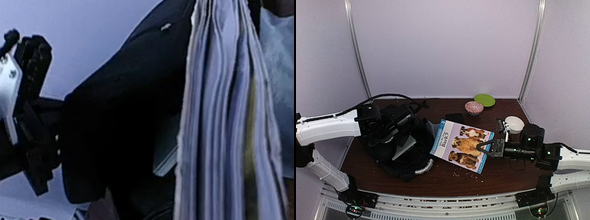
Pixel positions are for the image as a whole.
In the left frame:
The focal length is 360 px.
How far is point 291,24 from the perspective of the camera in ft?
1.123

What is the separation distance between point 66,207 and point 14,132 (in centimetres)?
55.1

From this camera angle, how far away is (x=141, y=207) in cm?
42.5

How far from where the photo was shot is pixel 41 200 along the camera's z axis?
2.575 feet

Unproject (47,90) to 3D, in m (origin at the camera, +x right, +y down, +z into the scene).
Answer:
(-0.226, -0.045, 0.789)

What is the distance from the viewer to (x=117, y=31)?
85.1 centimetres

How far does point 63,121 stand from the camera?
0.341 metres

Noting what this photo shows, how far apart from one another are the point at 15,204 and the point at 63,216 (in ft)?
0.393

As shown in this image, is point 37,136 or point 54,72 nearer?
point 37,136

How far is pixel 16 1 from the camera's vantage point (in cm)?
75.3

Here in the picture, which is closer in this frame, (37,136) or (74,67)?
(37,136)

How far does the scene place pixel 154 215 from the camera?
0.404m

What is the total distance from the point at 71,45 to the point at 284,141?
0.620 metres

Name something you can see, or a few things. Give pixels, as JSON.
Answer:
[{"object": "book", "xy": [225, 198]}]

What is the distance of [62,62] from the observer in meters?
0.801

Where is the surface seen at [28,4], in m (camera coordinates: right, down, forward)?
(-0.274, -0.240, 0.764)

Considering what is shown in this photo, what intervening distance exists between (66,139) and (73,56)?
50.0 centimetres
